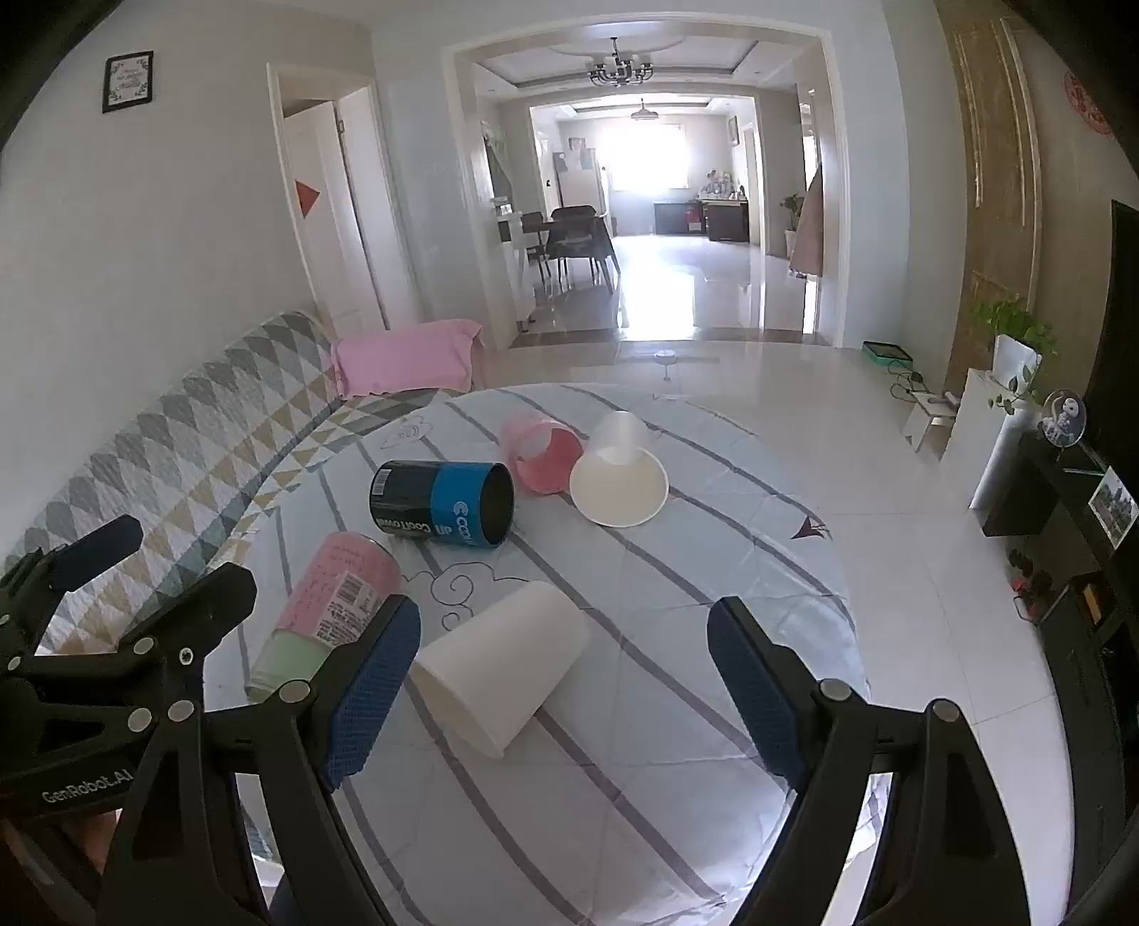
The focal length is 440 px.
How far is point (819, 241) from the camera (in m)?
2.164
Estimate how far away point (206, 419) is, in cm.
97.0
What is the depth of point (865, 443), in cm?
146.9
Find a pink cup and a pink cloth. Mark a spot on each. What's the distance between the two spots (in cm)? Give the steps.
Pink cup: at (539, 448), depth ≈ 36.1 cm
Pink cloth: at (428, 355), depth ≈ 139.4 cm
Offset across the image ≈ 60.1 cm
Depth offset = 139.4 - 36.1 = 103.3 cm
Straight-line distance = sqrt(offset across the image^2 + depth offset^2) = sqrt(60.1^2 + 103.3^2) = 119.5 cm
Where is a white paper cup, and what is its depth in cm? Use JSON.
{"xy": [488, 673], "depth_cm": 18.7}
